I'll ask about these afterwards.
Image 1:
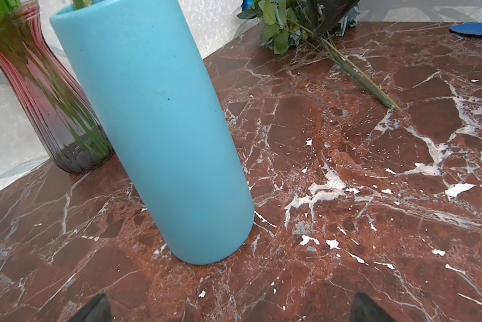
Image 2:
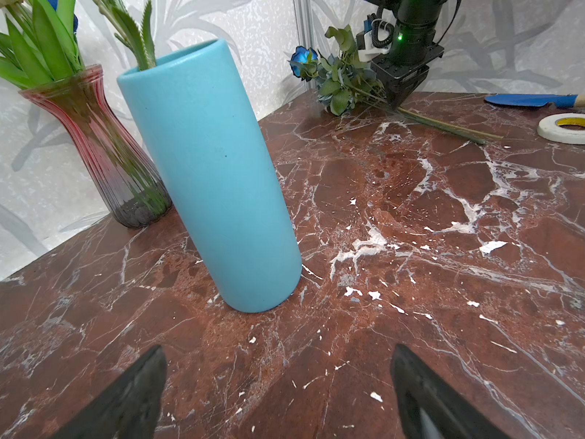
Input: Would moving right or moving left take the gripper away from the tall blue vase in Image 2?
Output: right
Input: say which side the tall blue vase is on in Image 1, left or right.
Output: left
